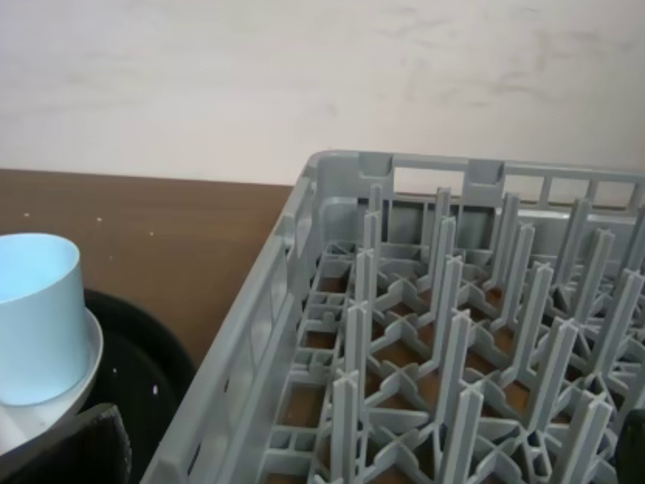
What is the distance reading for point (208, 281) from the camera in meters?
0.45

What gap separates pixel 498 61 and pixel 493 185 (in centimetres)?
18.6

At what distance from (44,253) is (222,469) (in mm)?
196

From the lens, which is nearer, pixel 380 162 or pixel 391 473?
pixel 391 473

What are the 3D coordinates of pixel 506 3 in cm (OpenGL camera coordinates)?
(19.2, 24.8, -50.9)

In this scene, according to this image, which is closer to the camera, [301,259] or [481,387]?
[481,387]

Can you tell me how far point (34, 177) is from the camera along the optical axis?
66.1 centimetres

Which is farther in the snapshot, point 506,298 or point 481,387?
point 506,298

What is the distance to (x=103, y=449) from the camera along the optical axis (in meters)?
0.09

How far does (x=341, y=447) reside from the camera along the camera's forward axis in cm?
24.0

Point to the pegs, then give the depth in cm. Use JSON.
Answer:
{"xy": [534, 315], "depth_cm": 30.2}

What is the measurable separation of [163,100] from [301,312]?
36.7 centimetres

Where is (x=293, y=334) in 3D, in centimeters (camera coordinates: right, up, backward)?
(-1.8, -6.1, -33.6)

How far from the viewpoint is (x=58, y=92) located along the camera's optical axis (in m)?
0.63

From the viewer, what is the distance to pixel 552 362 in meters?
0.25

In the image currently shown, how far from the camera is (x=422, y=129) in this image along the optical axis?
58.5cm

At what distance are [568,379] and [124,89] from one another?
561mm

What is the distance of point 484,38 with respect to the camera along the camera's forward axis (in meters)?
0.53
